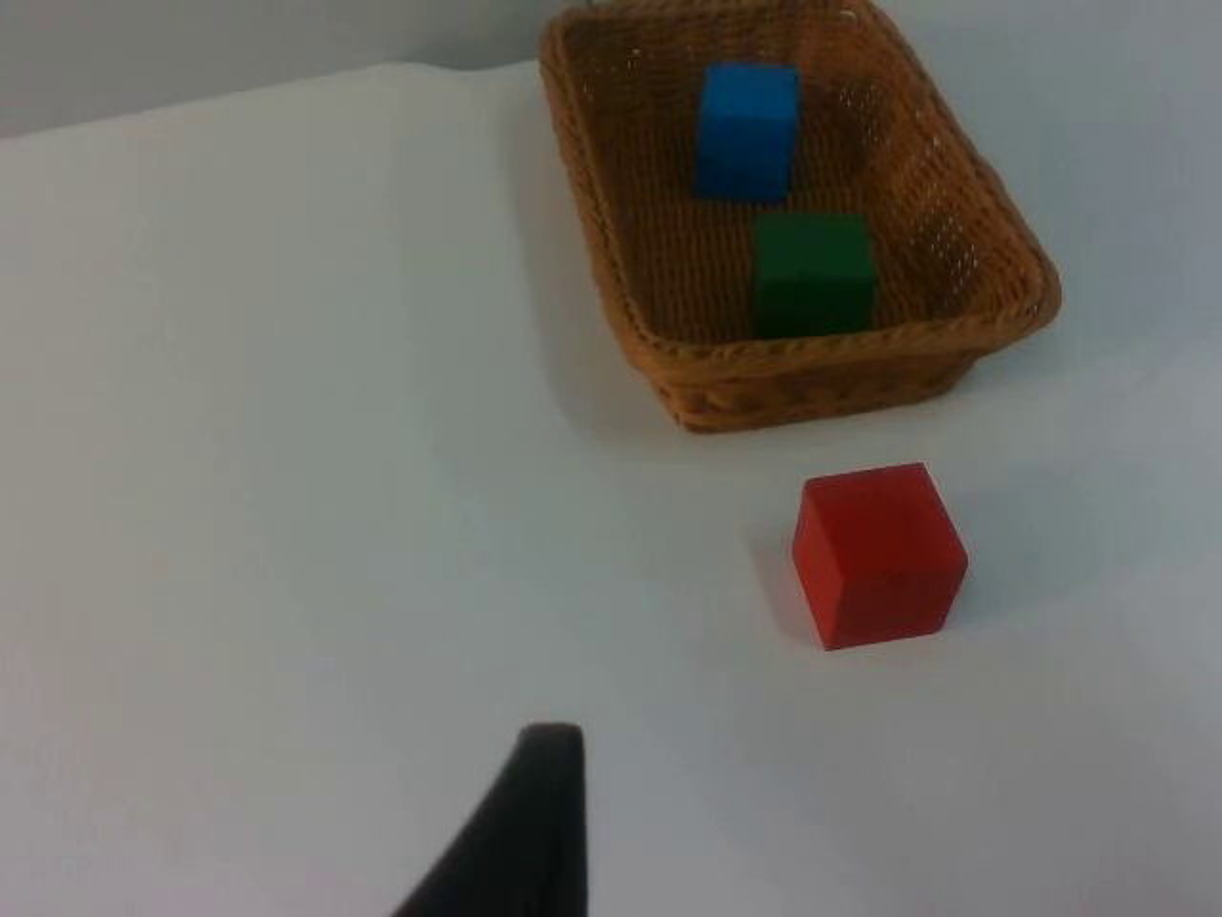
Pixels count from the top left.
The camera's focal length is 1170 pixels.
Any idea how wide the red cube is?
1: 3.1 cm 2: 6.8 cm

2

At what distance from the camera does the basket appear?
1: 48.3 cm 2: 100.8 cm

1

